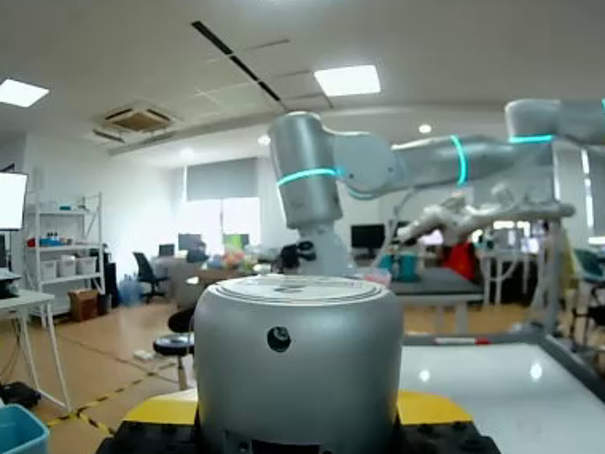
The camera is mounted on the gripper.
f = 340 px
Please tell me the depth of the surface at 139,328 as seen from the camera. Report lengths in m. 3.425 m
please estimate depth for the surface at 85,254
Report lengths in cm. 426.8 cm
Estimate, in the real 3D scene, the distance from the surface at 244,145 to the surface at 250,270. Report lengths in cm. 305.9 cm
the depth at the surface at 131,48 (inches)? 89.1 in
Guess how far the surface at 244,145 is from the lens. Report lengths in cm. 509.4 cm
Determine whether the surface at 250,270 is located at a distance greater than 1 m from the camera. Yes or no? yes
